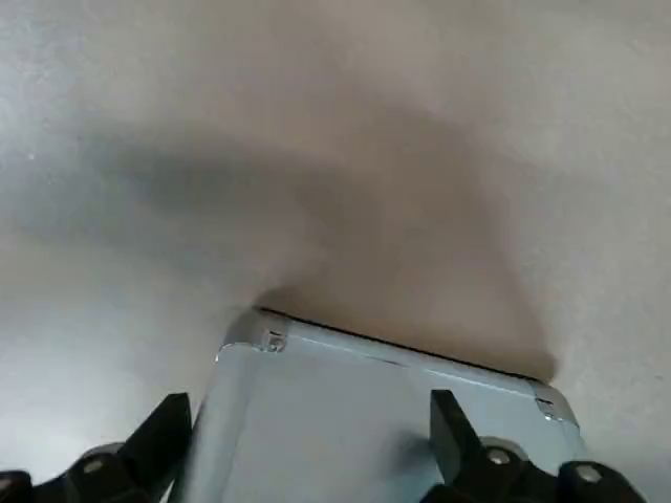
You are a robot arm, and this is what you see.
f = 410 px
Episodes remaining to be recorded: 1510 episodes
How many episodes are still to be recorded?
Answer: There are 1510 episodes still to be recorded.
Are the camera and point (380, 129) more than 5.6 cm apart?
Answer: yes
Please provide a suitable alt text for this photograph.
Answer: A silver case with metal corner fittings stands against a plain, pale surface marked by soft shadows.
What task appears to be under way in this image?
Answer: The gripper appears to be positioned at a silver case, possibly to handle it, although the exact task is not clear.
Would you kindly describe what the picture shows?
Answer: The picture shows a silvery, box-like case with metal corners and a dark edge, set against a plain pale surface with blurred shadows, while black gripper parts with visible screws appear along the bottom.
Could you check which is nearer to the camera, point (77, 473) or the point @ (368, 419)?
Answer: point (77, 473)
